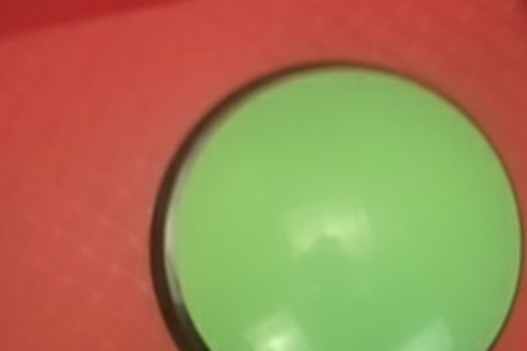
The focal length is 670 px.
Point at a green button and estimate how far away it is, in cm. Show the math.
Pixel: (340, 245)
Edge pixels: (164, 249), (523, 249)
Size in the image = 523 - 164 = 359 px
Actual size ≈ 7.1 cm
Distance from the camera = focal length * actual size / size in the image = 670 * 7.1 / 359 = 13.3 cm
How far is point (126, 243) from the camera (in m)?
0.15
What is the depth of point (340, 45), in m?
0.16
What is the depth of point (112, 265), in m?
0.15
